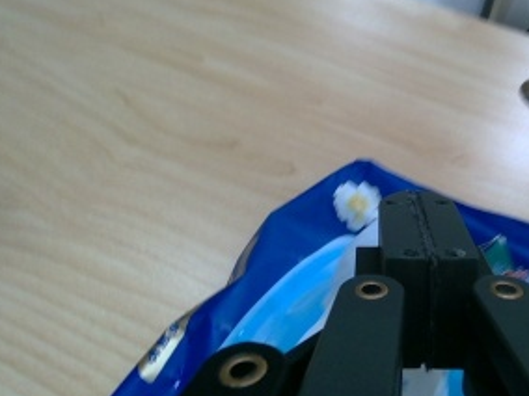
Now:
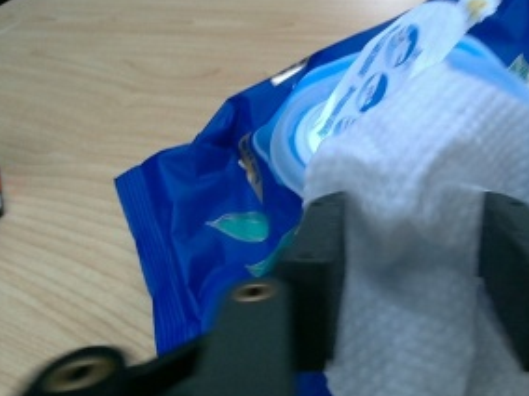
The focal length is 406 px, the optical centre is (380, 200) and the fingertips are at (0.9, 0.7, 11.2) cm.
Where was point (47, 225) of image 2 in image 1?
[15, 329]
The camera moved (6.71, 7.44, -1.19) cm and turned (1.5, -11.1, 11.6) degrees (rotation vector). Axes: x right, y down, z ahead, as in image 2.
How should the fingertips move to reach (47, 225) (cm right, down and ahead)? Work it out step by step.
Same point in image 1: (15, 329)
Lens distortion: small
Without the rotation = (15, 329) rotated by (-1.5, 11.1, -11.6) degrees = (163, 378)
Parallax in y = 378 - 225 = 153 px
Pixels from centre = 378 - 200 = 178 px
Depth = (focal length * move down - pixels from centre * move ahead) / parallax = (406 * 7.44 - 178 * (-1.19)) / 153 = (3020.64 - (-211.82)) / 153 = 3232.46 / 153 = 21.1 cm
Right of the camera ≈ -17.5 cm
Down from the camera ≈ 1.3 cm
Offset = (right, down, depth) - fingertips = (-17.5, 1.3, 21.1) - (0.9, 0.7, 11.2) = (-18.4, 0.6, 9.9) cm
If I closed now, would that point be between the fingertips? no
